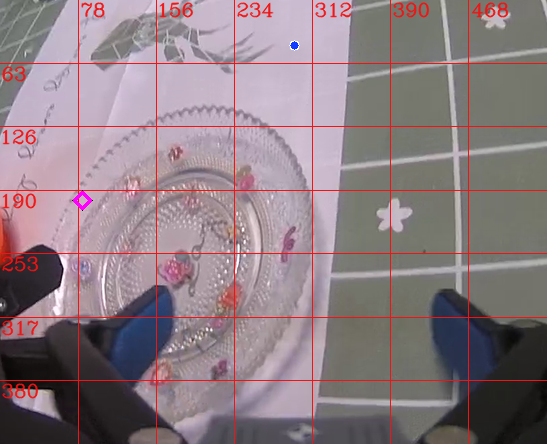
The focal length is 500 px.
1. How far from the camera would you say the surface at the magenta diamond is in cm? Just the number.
28.0
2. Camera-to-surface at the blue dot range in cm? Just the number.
25.4
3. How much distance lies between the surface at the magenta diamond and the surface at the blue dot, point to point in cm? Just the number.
14.9
